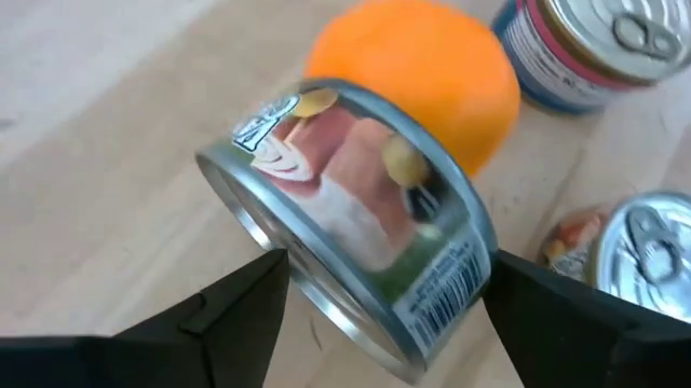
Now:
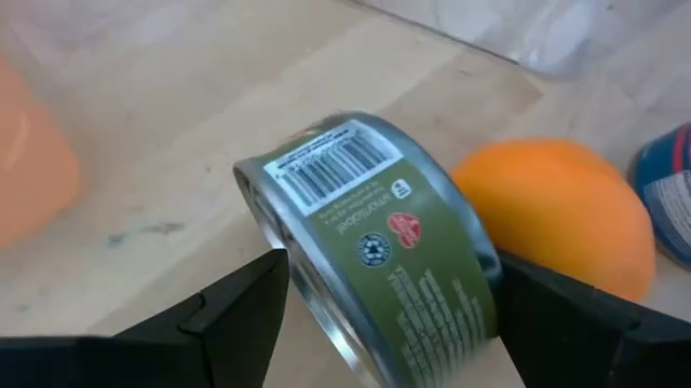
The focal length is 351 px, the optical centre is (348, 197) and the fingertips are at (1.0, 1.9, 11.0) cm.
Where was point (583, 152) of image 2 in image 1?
out of view
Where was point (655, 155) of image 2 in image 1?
[508, 6]
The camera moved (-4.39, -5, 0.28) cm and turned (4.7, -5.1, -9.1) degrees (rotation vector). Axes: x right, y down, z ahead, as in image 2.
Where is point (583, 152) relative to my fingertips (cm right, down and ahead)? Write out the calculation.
Match in image 1: out of view, so can't triangulate
Depth ≈ 12.3 cm
Right of the camera = (x − centre x) × depth ÷ focal length = (583 − 348) × 12.3 ÷ 351 = 8.2 cm
Down from the camera = (y − centre y) × depth ÷ focal length = (152 − 197) × 12.3 ÷ 351 = -1.6 cm
From the fingertips = (right, down, depth) − fingertips = (8.2, -1.6, 12.3) − (1.0, 1.9, 11.0) = (7.2, -3.5, 1.3) cm
If I closed now, would that point be between the fingertips? no
